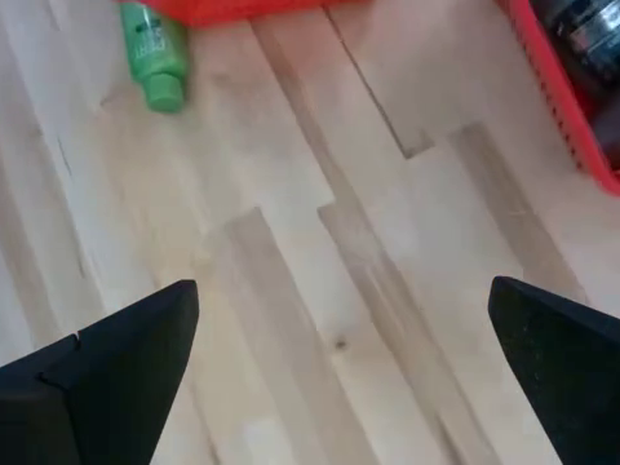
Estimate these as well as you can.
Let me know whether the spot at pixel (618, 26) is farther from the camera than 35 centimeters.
No

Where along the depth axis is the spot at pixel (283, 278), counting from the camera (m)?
0.246 meters

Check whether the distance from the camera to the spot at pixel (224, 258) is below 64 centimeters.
Yes

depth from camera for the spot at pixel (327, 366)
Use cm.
23.5 centimeters

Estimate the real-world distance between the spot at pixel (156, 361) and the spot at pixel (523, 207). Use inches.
7.4 inches

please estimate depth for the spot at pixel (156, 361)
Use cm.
8.4 centimeters

